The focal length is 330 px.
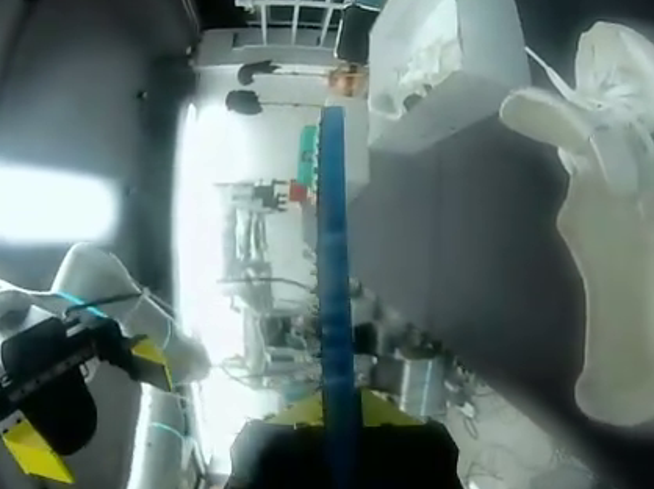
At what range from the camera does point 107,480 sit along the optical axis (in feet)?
7.87

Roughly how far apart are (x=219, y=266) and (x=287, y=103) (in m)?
3.39

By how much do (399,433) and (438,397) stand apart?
6.843 feet

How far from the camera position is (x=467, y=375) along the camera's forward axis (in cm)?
163.3

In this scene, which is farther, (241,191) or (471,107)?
(241,191)

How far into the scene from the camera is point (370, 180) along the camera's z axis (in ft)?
3.34

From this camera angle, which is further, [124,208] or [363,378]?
[124,208]

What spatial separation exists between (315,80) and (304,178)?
3.10m

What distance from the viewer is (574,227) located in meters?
0.15

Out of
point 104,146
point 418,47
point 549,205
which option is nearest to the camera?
point 549,205

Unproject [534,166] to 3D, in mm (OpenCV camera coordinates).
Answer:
(227, -92, 308)

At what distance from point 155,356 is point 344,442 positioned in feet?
0.50

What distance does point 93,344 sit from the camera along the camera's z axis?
195 mm

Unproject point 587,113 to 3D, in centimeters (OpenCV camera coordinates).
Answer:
(10.9, -6.0, 10.1)

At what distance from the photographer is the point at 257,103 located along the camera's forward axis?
13.730 feet

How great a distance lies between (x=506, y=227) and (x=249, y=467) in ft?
1.28

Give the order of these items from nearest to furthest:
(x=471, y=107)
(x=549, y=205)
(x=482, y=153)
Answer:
1. (x=549, y=205)
2. (x=471, y=107)
3. (x=482, y=153)

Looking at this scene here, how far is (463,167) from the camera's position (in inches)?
18.30

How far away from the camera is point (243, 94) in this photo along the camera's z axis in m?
4.16

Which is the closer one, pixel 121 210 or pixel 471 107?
pixel 471 107

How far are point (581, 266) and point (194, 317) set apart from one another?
460.2 centimetres

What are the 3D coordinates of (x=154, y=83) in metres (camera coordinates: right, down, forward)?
(-2.506, -2.346, 3.887)

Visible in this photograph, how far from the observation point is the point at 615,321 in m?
0.13
